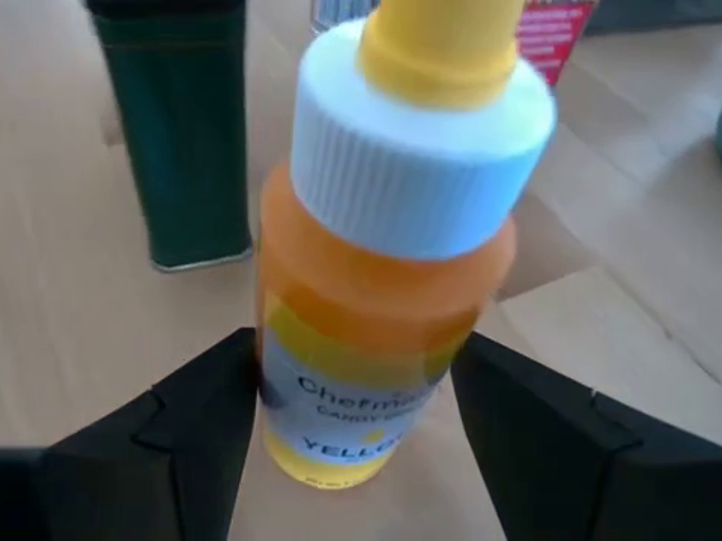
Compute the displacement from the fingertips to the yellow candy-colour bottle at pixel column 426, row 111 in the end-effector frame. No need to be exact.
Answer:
Right by 0 cm, then up by 5 cm, then back by 4 cm
